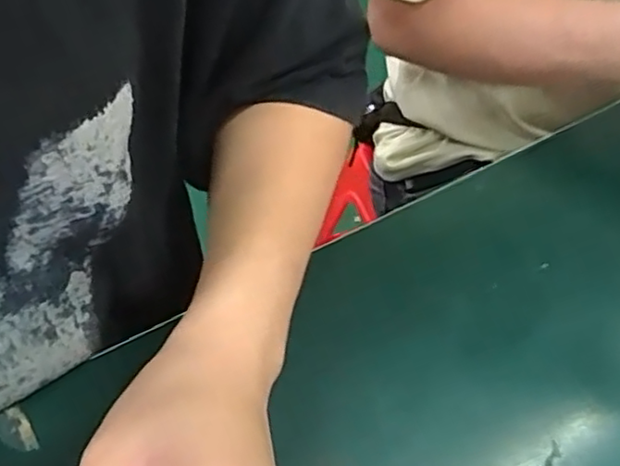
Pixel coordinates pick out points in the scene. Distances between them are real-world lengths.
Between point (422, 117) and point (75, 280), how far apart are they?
1.526ft

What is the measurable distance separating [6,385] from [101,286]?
2.80 inches

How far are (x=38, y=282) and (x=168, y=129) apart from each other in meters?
0.10

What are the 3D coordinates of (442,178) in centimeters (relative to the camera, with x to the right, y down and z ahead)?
(14.2, -5.5, 69.7)

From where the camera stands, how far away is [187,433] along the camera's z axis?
19.5cm

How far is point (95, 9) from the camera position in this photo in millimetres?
222

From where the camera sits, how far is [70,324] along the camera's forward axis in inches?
12.44

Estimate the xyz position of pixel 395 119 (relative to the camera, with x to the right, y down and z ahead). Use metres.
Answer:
(0.090, -0.117, 0.700)

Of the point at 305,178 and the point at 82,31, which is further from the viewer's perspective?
the point at 305,178

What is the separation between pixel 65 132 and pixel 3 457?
178 millimetres

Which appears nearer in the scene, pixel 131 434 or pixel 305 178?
pixel 131 434

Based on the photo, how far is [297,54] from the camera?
34.2cm

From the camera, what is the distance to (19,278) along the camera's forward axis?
0.28 m

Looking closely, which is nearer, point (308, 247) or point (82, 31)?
point (82, 31)

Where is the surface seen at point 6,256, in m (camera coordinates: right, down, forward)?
(-0.137, 0.011, 0.269)

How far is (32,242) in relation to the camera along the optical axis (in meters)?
0.27

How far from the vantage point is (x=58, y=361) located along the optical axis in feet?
1.02

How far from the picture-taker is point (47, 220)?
0.26 metres

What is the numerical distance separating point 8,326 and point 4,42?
14.5 centimetres

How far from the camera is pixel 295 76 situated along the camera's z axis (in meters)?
0.35

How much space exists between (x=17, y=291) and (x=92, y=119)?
0.10 metres
